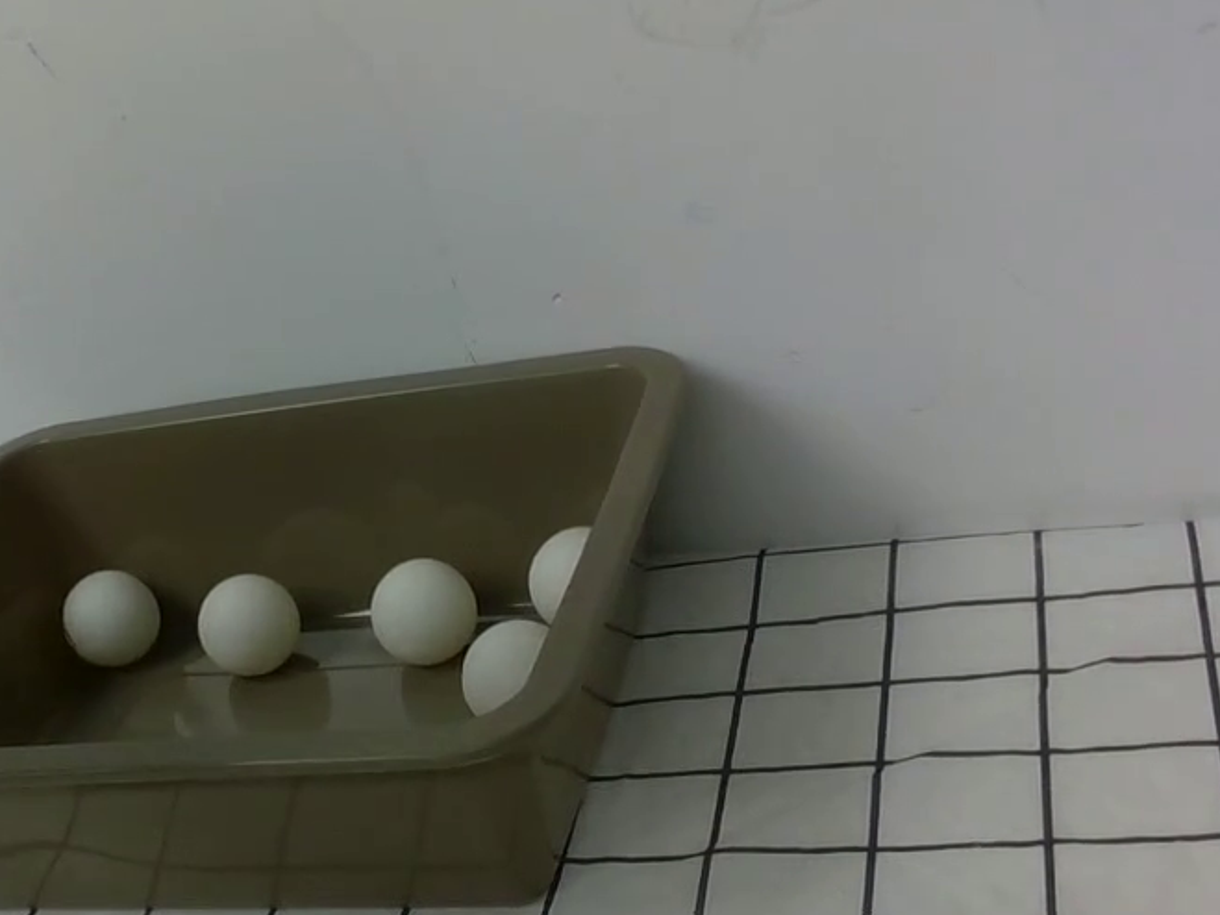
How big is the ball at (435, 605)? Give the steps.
Physical size ≈ 3.9 cm
Edge pixels: (377, 635), (471, 587)
Apparent size = √((471 - 377)² + (635 - 587)²) = 106 px
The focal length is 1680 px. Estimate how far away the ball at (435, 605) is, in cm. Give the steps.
Depth = focal length × physical size / apparent size = 1680 × 3.9 / 106 = 61.8 cm
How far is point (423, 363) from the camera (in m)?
0.635
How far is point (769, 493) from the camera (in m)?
0.624
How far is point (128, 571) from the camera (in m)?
0.706
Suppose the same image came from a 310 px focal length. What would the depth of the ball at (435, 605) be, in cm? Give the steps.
Depth = focal length × physical size / apparent size = 310 × 3.9 / 106 = 11.4 cm
